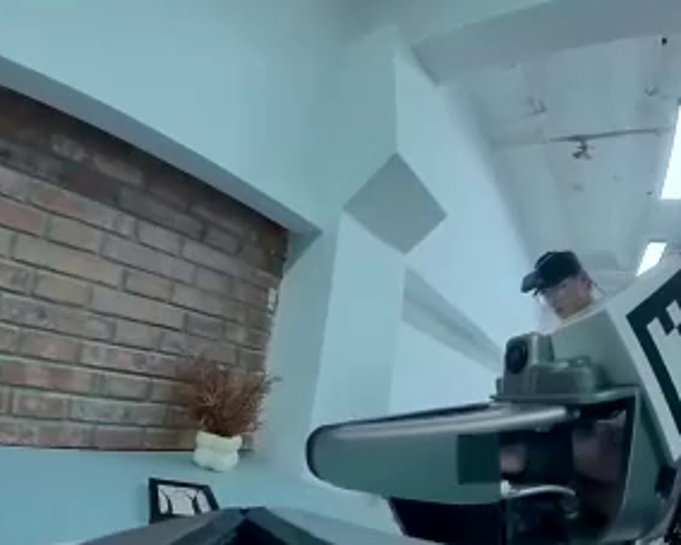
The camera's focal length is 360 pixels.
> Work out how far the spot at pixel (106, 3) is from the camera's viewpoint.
Looks like 0.567 m.
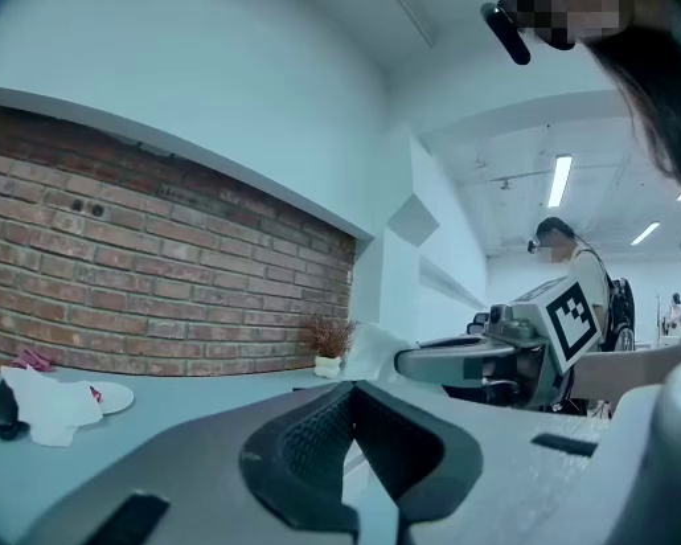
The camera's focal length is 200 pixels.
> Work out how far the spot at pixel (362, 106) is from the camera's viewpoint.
Looks like 1.078 m.
